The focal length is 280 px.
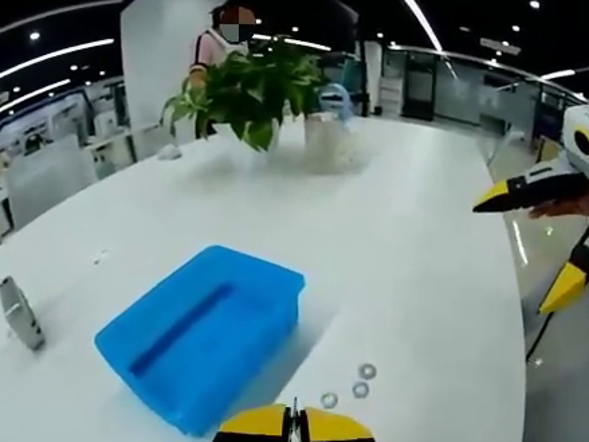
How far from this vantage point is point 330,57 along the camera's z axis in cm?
466.6

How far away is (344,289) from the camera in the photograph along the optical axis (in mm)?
311

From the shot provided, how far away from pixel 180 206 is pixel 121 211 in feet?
0.53

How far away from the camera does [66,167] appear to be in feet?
3.46

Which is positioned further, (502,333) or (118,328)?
(502,333)

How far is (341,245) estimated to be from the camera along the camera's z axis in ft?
1.28

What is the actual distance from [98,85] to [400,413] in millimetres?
5333

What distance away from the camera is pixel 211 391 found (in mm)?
166

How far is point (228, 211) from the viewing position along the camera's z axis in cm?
50.2

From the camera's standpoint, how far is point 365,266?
0.35 meters

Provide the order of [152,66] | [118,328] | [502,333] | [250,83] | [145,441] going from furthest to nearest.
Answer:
[152,66] → [250,83] → [502,333] → [118,328] → [145,441]

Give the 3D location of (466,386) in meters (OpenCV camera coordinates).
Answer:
(0.155, 0.139, 0.185)

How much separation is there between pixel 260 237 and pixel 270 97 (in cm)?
34.5

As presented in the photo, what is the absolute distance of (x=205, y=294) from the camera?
29.5cm

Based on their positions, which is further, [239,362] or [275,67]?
[275,67]

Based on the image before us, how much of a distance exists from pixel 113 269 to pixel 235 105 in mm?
417

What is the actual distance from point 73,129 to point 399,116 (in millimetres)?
5735

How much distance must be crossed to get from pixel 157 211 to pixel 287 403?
0.47 m

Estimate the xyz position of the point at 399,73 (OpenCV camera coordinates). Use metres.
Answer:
(2.109, -3.156, 5.046)

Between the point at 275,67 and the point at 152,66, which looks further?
the point at 152,66

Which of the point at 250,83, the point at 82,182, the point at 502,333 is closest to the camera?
the point at 502,333

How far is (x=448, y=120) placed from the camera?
5.08 meters

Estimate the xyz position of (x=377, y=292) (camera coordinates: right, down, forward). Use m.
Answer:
(0.095, 0.079, 0.303)
